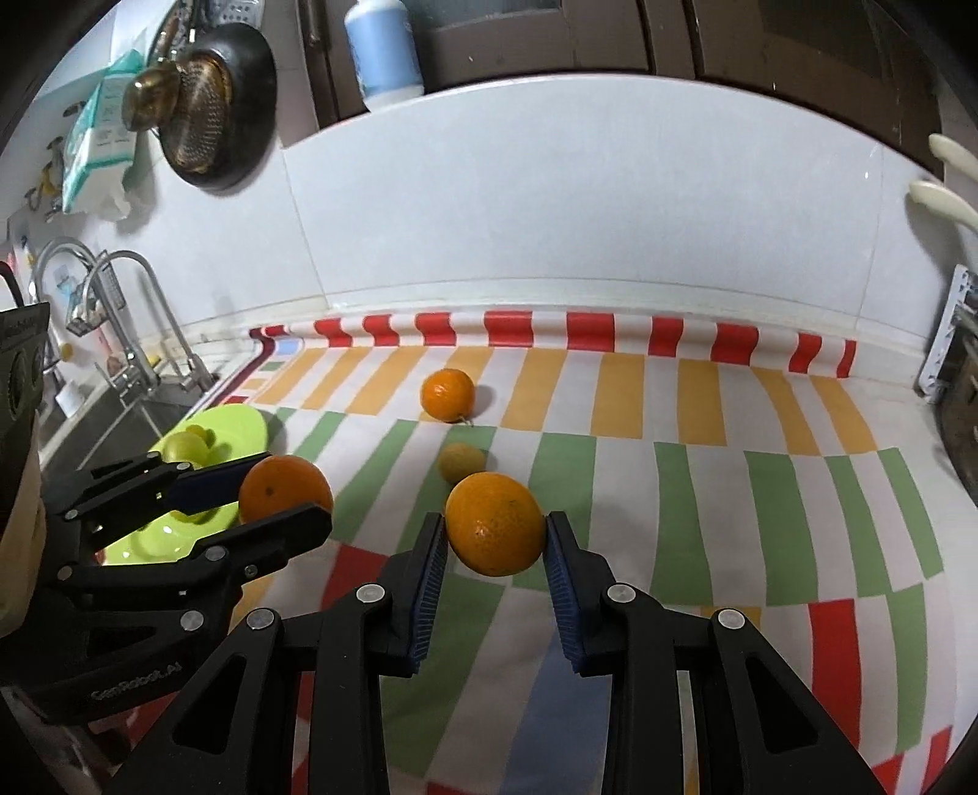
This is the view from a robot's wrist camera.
Determine the distance from the lime green plate @ (239, 426) to the dull yellow-green fruit @ (459, 459). Roughly is fine.
Approx. 236mm

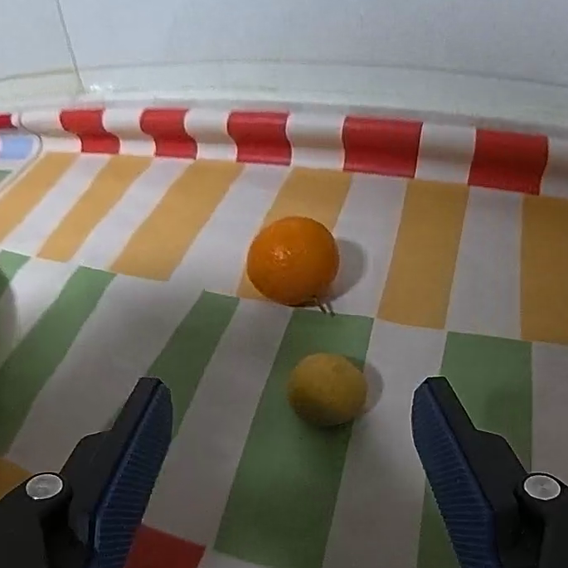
Determine the distance from the smaller orange @ (295, 252) to the small yellow fruit @ (327, 390). Roughly is fine.
Approx. 62mm

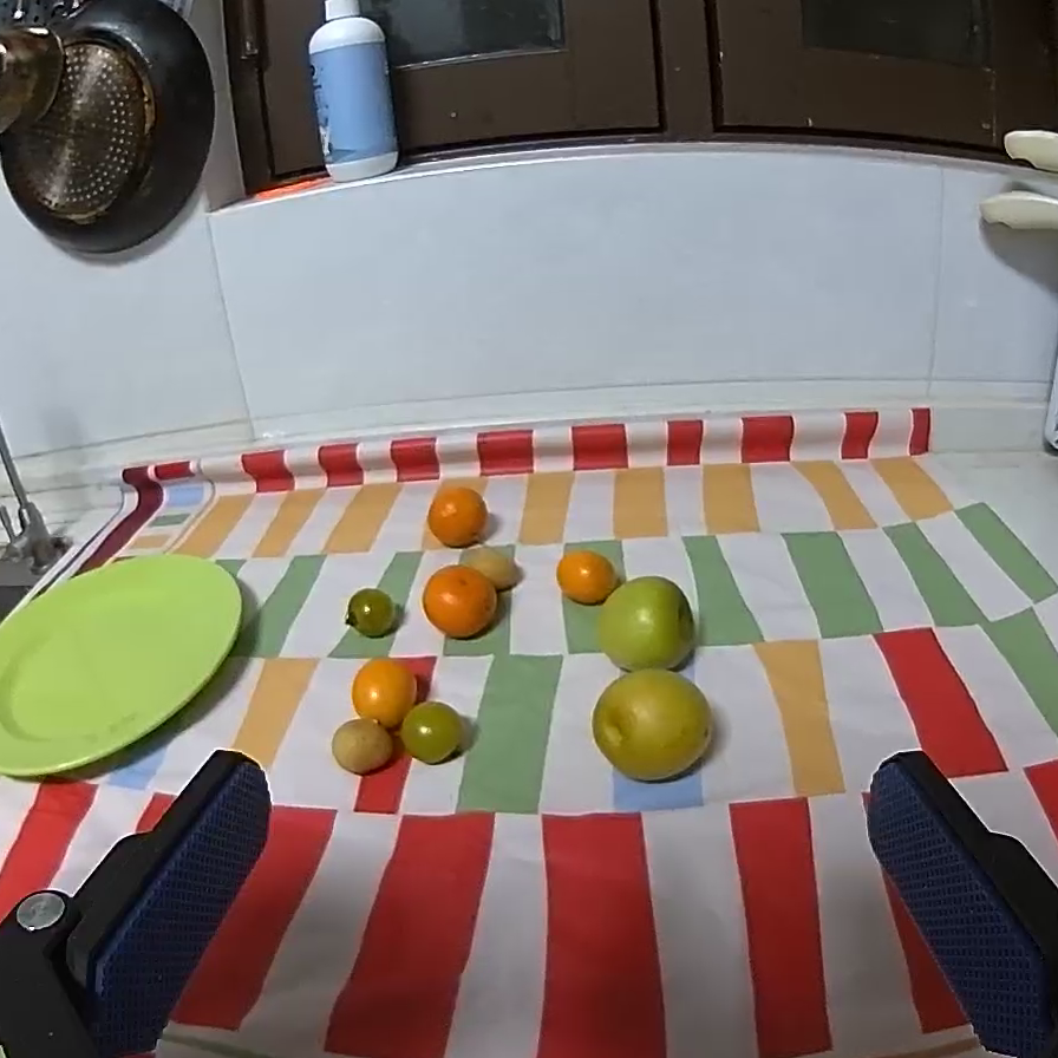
Determine the distance from the green plate @ (83, 672) to the green apple @ (647, 719). Roughly is fine.
Approx. 357mm

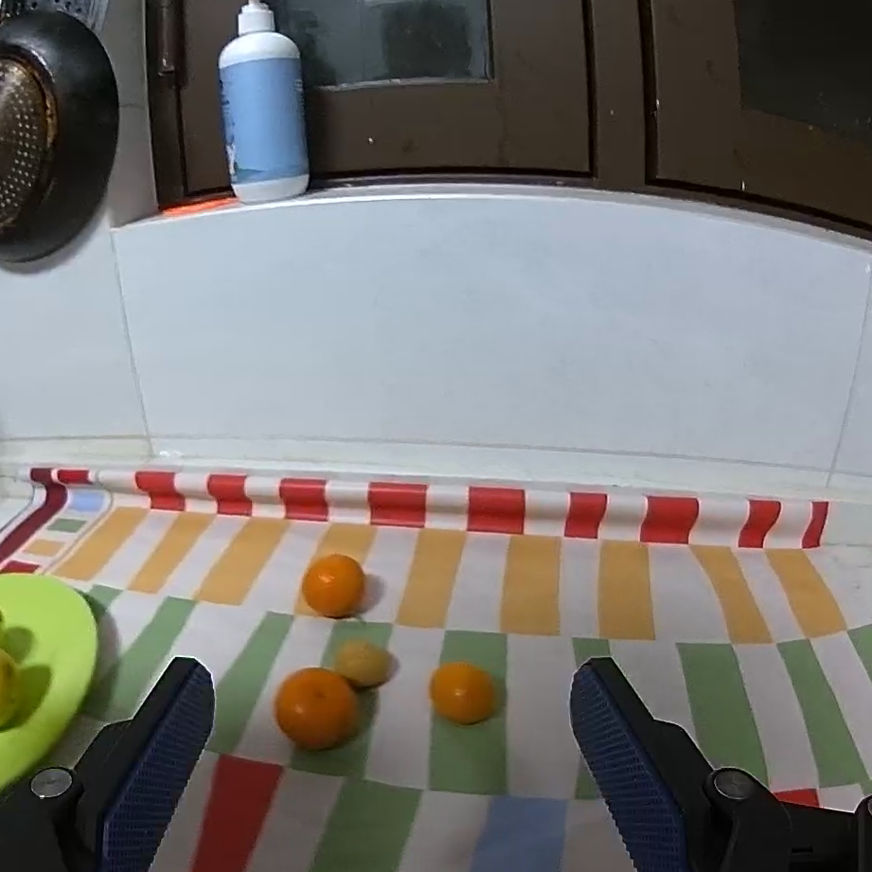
Determine the distance from the smaller orange @ (465, 696) to the large orange @ (312, 704). Roughly is fine.
Approx. 76mm

